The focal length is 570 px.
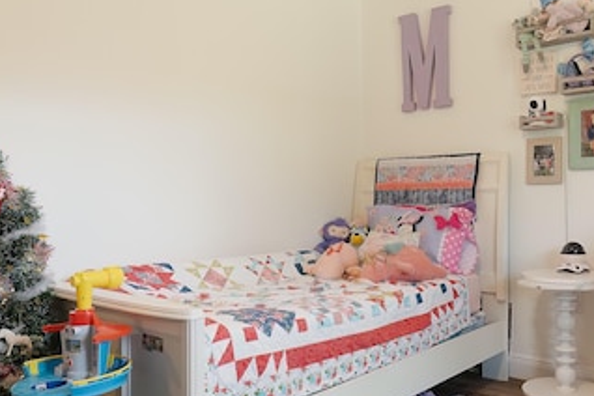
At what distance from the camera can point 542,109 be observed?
3.00 m

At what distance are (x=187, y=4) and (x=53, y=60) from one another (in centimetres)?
77

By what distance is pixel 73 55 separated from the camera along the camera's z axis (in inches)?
103

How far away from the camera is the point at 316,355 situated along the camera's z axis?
2.08 m

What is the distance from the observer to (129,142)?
9.11ft

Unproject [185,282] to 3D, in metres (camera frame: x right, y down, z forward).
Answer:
(-0.50, 0.39, 2.72)

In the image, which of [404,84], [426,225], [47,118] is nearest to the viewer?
[47,118]

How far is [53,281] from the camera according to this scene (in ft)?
7.07

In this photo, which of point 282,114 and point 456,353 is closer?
point 456,353

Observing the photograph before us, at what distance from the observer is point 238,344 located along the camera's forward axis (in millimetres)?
1842

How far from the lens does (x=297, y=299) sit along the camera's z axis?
8.00 feet

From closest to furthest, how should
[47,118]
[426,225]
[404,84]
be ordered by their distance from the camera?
[47,118] → [426,225] → [404,84]

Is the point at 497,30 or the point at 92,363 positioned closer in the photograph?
the point at 92,363

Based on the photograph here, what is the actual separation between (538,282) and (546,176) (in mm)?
738

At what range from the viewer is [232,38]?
3.21 metres

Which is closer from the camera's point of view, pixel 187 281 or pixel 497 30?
pixel 187 281

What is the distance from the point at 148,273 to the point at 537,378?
2.10 meters

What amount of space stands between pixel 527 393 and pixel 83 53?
8.53ft

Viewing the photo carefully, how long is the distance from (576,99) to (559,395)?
1.53 meters

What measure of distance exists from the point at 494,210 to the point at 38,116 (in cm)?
230

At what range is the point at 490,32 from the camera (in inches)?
128

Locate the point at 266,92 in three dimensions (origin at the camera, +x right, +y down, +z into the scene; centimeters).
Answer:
(-16, -62, 337)

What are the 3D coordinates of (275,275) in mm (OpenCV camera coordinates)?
(-101, 419, 3098)
